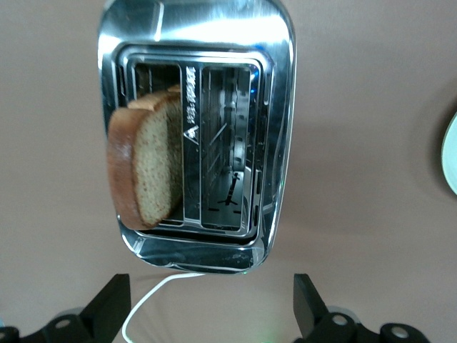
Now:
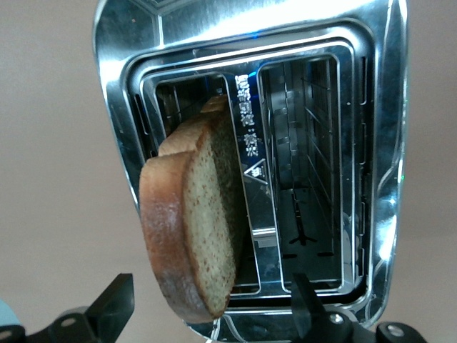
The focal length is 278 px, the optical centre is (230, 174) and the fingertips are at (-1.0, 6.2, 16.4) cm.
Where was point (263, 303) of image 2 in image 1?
[185, 235]
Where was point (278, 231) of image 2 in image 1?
[201, 181]
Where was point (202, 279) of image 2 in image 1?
[139, 193]
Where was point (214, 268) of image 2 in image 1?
[151, 193]
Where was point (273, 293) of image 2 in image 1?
[192, 228]
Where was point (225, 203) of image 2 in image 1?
[170, 157]
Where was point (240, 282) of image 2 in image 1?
[171, 218]
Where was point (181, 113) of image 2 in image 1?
[151, 87]
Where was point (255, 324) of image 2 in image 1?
[177, 250]
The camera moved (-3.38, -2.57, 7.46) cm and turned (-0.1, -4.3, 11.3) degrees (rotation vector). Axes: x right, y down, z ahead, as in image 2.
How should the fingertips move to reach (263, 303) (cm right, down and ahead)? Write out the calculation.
Same point in image 1: (185, 235)
Lens distortion: small
With the camera's turn undone = (185, 235) rotated by (0.1, 4.3, -11.3) degrees = (219, 240)
Shift in y = 240 − 303 = -63 px
Pixels from centre = 240 − 174 = 66 px
Depth = (focal length × move down − pixels from centre × move ahead) ÷ shift = (278 × (-2.57) − 66 × 7.46) ÷ (-63) = (-714.46 − 492.36) ÷ (-63) = -1206.82 ÷ (-63) = 19.2 cm
Right of the camera = (x − centre x) × depth ÷ focal length = (263 − 230) × 19.2 ÷ 278 = 2.3 cm
Down from the camera = (y − centre y) × depth ÷ focal length = (303 − 174) × 19.2 ÷ 278 = 8.9 cm
Offset = (right, down, depth) − fingertips = (2.3, 8.9, 19.2) − (-1.0, 6.2, 16.4) = (3.3, 2.7, 2.8) cm
Between the fingers? no
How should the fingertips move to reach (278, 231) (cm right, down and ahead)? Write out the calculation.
Same point in image 1: (201, 181)
Lens distortion: small
With the camera's turn undone = (201, 181) rotated by (0.1, 4.3, -11.3) degrees = (224, 184)
Shift in x = 224 − 278 = -54 px
Pixels from centre = 224 − 230 = -6 px
Depth = (focal length × move right − pixels from centre × move ahead) ÷ shift = (278 × (-3.38) − (-6) × 7.46) ÷ (-54) = (-939.64 − (-44.76)) ÷ (-54) = -894.88 ÷ (-54) = 16.6 cm
Right of the camera = (x − centre x) × depth ÷ focal length = (278 − 230) × 16.6 ÷ 278 = 2.9 cm
Down from the camera = (y − centre y) × depth ÷ focal length = (231 − 174) × 16.6 ÷ 278 = 3.4 cm
Offset = (right, down, depth) − fingertips = (2.9, 3.4, 16.6) − (-1.0, 6.2, 16.4) = (3.9, -2.8, 0.2) cm
Between the fingers? no
